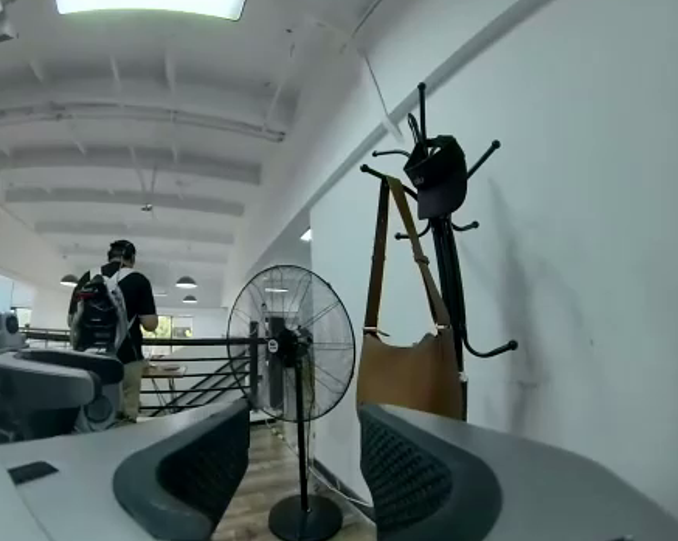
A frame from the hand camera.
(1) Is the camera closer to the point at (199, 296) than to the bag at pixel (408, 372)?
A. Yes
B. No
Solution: B
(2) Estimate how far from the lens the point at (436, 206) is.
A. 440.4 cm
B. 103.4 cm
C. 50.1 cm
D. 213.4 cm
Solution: C
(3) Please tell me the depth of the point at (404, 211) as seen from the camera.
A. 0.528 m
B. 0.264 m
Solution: A
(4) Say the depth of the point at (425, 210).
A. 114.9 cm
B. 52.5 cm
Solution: B
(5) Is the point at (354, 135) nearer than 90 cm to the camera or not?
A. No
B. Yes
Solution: A
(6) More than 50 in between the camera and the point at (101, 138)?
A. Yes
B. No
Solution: A
